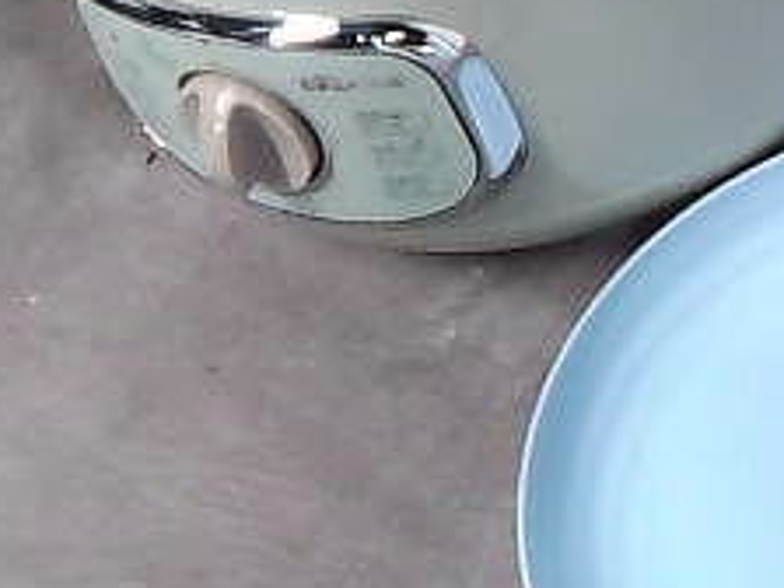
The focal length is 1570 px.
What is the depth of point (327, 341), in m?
0.456
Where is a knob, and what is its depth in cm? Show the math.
Location: (253, 138)
Edges: (187, 113), (321, 166)
Size in the image = √((321 - 187)² + (166 - 113)²) = 144 px
Actual size ≈ 3.5 cm
Depth = focal length × actual size / size in the image = 1570 × 3.5 / 144 = 38.2 cm
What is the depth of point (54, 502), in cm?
47.0
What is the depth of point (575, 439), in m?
0.397
